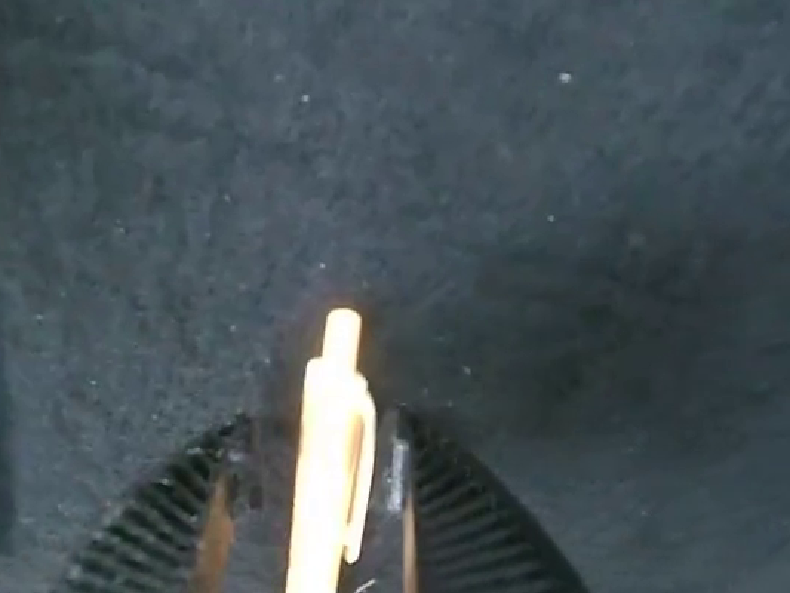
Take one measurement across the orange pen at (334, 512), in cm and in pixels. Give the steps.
True span: about 1.4 cm
Opposite edges: (293, 508), (365, 515)
Apparent span = sqrt((365 - 293)^2 + (515 - 508)^2) = 72 px
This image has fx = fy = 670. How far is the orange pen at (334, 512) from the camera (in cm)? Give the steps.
Distance from the camera = focal length * true span / apparent span = 670 * 1.4 / 72 = 13.0 cm
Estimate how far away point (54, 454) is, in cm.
13.5
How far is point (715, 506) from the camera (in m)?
0.13
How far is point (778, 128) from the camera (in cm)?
9.6
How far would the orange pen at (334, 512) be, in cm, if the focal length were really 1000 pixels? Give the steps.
Distance from the camera = focal length * true span / apparent span = 1000 * 1.4 / 72 = 19.4 cm
